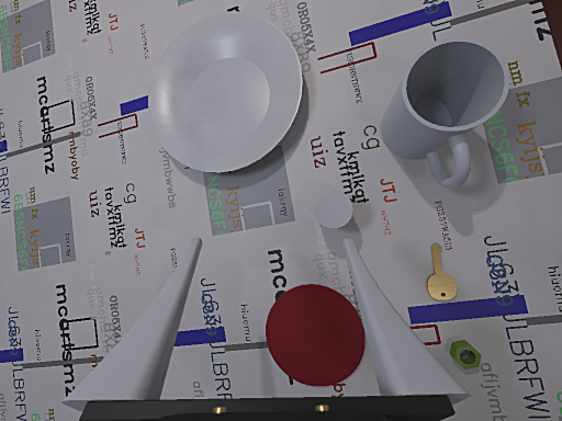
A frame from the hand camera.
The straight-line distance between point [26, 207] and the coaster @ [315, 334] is 16.4 inches.
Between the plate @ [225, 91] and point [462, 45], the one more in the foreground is point [462, 45].
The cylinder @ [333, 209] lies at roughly 8.6 inches from the camera.
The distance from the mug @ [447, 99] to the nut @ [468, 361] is 9.5 inches.
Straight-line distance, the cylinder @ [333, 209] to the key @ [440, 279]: 4.8 inches.
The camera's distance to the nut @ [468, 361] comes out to 8.6 inches.
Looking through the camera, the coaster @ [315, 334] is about 9.8 inches away.
